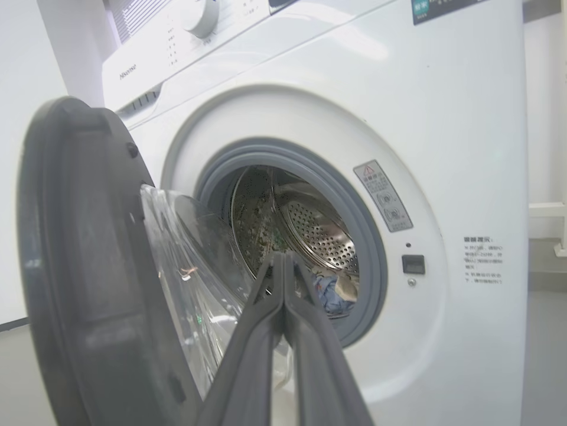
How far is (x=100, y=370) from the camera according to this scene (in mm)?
117

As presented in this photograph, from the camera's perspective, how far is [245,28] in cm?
33.0

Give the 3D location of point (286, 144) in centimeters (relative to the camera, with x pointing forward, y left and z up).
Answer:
(36.3, -0.2, 8.4)

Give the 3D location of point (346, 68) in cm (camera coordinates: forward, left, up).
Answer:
(28.2, -5.8, 13.4)

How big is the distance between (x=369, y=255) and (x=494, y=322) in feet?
0.442

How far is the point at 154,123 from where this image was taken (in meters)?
0.460

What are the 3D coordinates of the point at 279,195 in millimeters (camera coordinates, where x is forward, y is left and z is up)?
(849, 16, 51)

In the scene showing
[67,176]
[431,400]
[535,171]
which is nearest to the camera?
[67,176]

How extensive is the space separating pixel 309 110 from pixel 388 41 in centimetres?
10.0

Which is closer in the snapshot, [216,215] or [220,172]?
[220,172]

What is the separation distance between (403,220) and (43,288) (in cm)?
30.3

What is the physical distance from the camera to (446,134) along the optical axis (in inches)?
10.00

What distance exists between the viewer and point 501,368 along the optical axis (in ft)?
0.923

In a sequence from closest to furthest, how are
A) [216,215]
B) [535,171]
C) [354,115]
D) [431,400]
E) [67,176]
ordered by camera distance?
[67,176], [354,115], [431,400], [216,215], [535,171]

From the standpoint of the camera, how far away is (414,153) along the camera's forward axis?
0.891ft

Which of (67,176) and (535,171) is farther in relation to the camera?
(535,171)

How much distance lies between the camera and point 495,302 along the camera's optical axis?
26.8 cm

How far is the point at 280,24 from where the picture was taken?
1.007 ft

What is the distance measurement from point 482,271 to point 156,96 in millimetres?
476

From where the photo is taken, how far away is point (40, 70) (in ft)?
4.563

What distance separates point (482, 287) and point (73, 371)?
317 millimetres

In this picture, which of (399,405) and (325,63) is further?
(399,405)

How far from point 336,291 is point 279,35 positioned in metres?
0.396
